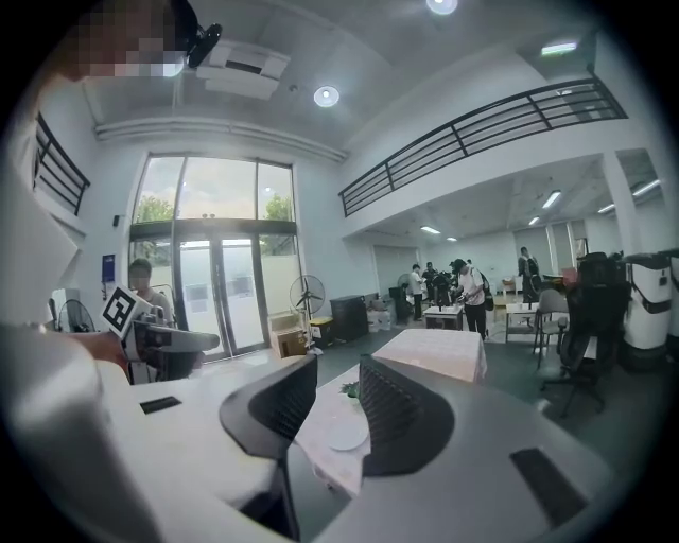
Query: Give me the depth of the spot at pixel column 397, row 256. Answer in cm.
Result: 582 centimetres.
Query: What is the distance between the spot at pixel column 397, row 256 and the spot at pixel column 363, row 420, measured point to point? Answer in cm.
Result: 587 centimetres.
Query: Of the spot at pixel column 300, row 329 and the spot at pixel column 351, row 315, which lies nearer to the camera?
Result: The spot at pixel column 300, row 329.
